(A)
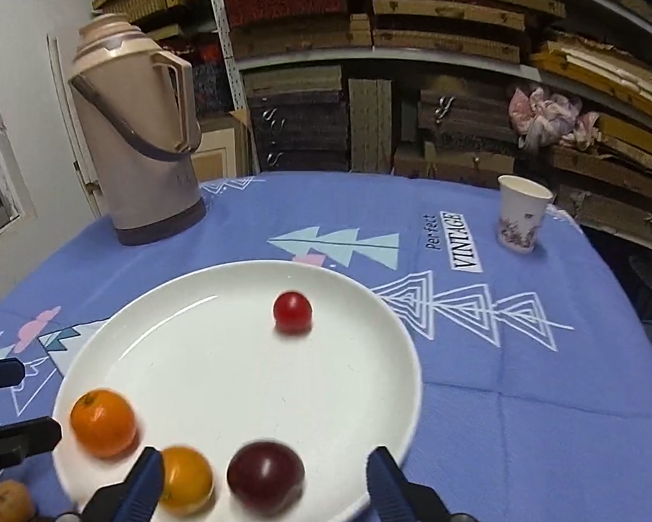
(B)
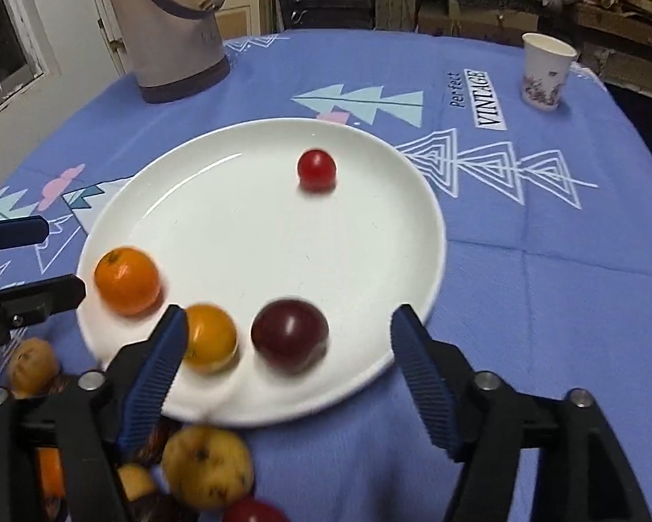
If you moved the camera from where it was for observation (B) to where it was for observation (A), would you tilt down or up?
up
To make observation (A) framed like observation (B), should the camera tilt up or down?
down
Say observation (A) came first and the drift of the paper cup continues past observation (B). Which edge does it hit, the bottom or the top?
the top
